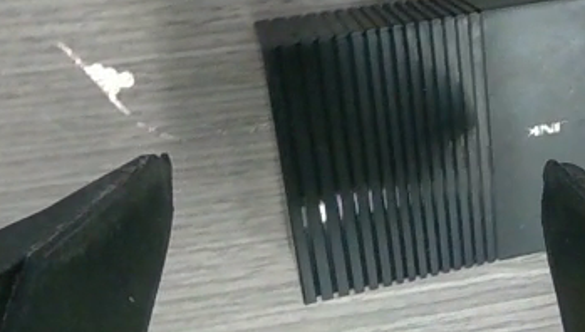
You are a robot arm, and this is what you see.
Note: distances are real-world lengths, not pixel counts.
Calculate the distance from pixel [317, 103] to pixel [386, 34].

0.022 metres

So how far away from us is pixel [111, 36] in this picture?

0.179 metres

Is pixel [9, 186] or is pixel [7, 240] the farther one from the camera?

Pixel [9, 186]

